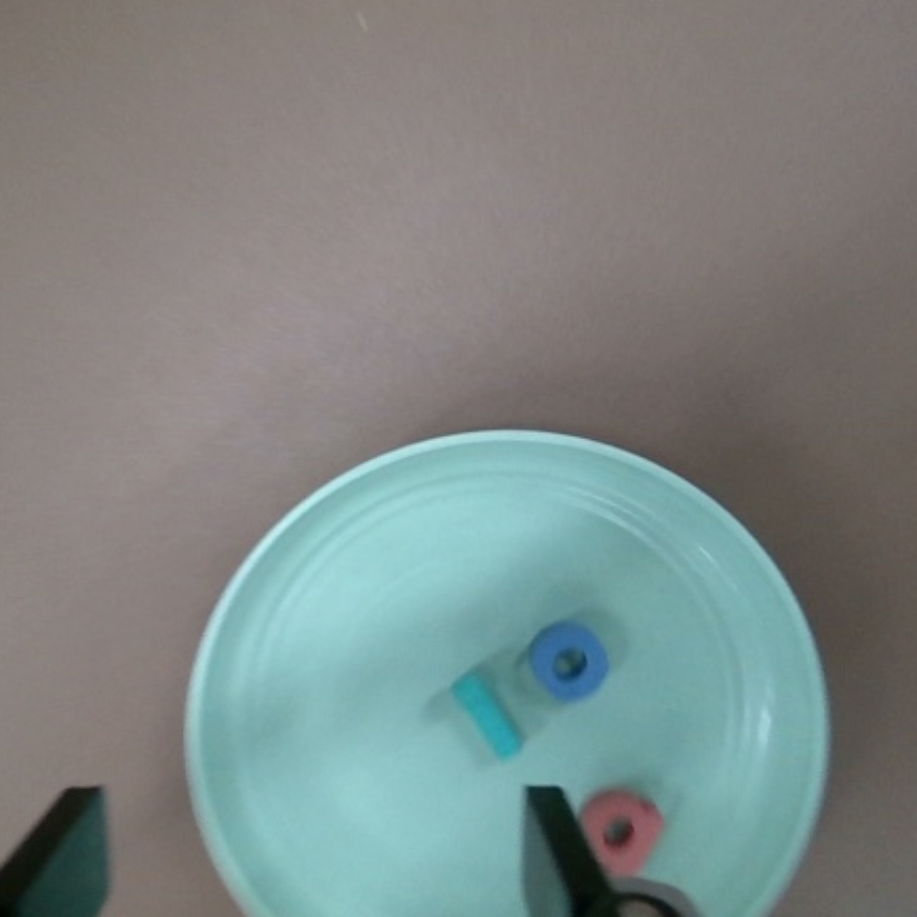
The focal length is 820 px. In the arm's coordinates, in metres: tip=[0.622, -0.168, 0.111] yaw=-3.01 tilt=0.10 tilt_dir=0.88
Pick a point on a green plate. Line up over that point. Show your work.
Green plate: pixel (321, 688)
Going straight down, the gripper lands at: (359, 641)
Offset right in the image ≈ -0.013 m
Offset up in the image ≈ -0.016 m
Image right, in the arm's axes = (cos(yaw), sin(yaw)) = (cos(-3.01), sin(-3.01)) = (-0.991, -0.131)
Image up, in the arm's axes = (-sin(yaw), cos(yaw)) = (0.131, -0.991)
Move = offset right · image right + offset up · image up = -0.013 · (-0.991, -0.131) + (-0.016) · (0.131, -0.991) = (0.011, 0.018) m
Target = tip + move = (0.622, -0.168) + (0.011, 0.018) = (0.633, -0.150) m
Distance to move = √(0.011² + 0.018²) = 0.021 m
Lined up before moving (within 0.02 m)? 0.021 ≥ 0.02, so no
